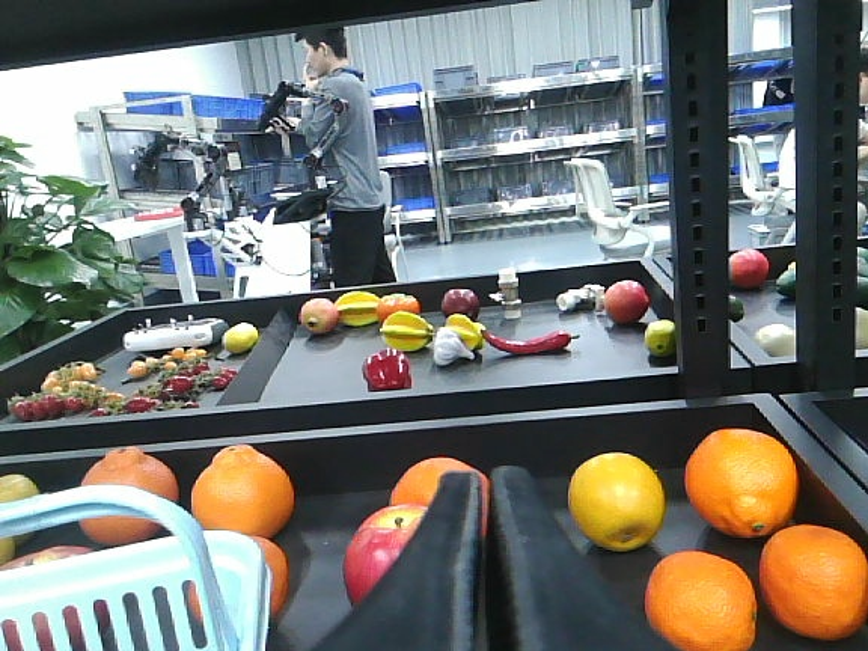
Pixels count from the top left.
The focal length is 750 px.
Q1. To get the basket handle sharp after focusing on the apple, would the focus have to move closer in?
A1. Yes

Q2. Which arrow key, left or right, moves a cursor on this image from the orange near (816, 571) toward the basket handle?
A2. Left

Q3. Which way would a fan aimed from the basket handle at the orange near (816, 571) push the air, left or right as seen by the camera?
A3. Right

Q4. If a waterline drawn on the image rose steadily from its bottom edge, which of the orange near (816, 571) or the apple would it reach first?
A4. The orange

